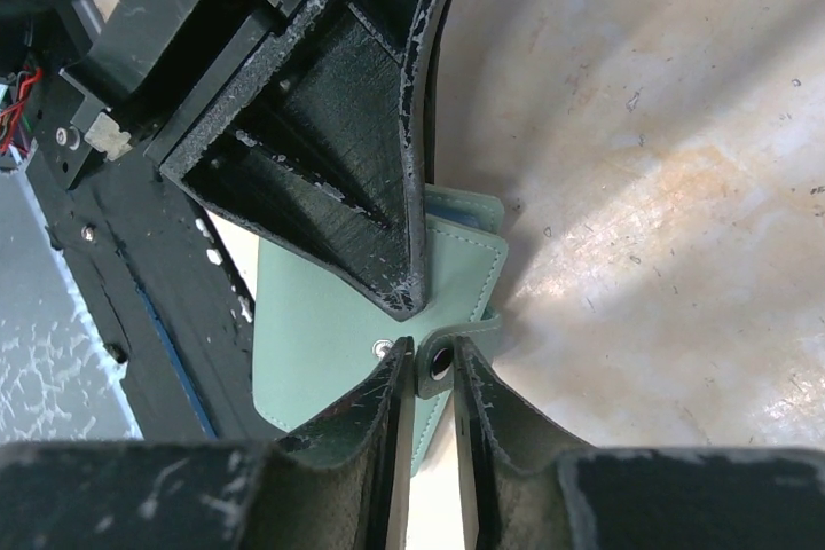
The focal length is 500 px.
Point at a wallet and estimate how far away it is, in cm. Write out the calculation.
Position in the image: (324, 331)
Endpoints: (255, 316), (499, 336)
Apparent size = sqrt((499 - 255)^2 + (336 - 316)^2) = 245 px
True size ≈ 9.0 cm
Depth = focal length * true size / apparent size = 500 * 9.0 / 245 = 18.4 cm
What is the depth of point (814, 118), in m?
0.126
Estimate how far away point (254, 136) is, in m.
0.115
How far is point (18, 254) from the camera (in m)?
0.330
